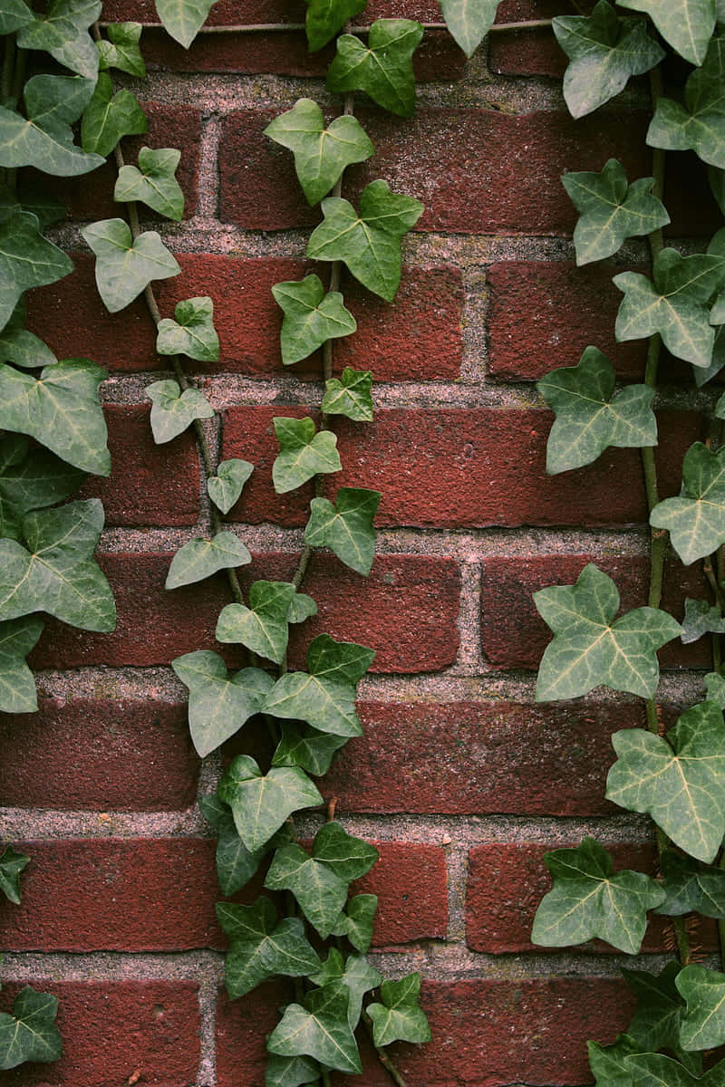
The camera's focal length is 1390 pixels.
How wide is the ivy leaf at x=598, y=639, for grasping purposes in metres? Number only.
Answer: 0.06
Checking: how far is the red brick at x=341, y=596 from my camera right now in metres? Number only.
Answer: 0.67
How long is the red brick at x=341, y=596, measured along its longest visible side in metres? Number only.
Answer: 0.20
